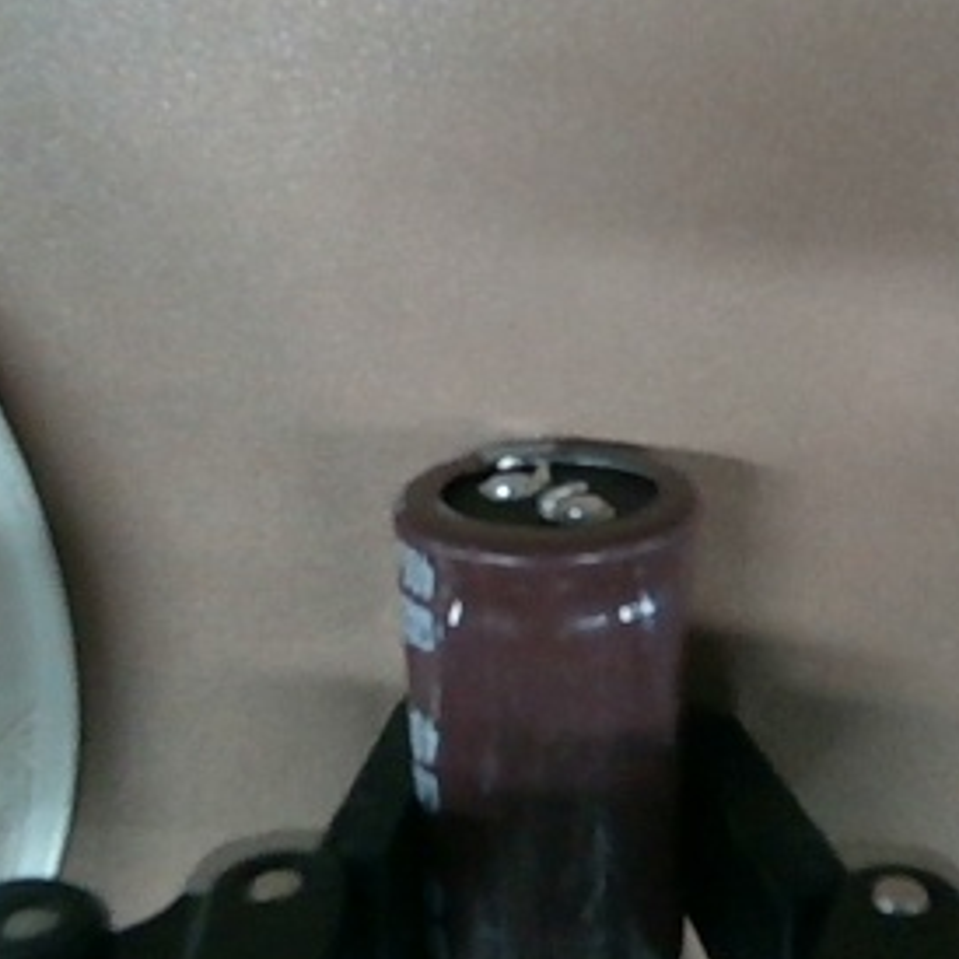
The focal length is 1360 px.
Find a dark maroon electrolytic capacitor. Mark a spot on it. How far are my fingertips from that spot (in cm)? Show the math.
Where the fingertips would meet: at (573, 825), depth ~ 16.4 cm
Dark maroon electrolytic capacitor: at (544, 792), depth ~ 12.5 cm
Forward = object depth - fingertip depth = 12.5 - 16.4 = -3.9 cm
Right of the fingertips ~ 0.0 cm
Down from the fingertips ~ -1.8 cm
Total distance = sqrt(forward**2 + right**2 + down**2) = sqrt((-3.9)**2 + 0.0**2 + (-1.8)**2) = 4.3 cm
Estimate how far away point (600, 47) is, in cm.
13.5
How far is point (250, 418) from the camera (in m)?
0.148
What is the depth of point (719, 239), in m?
0.138
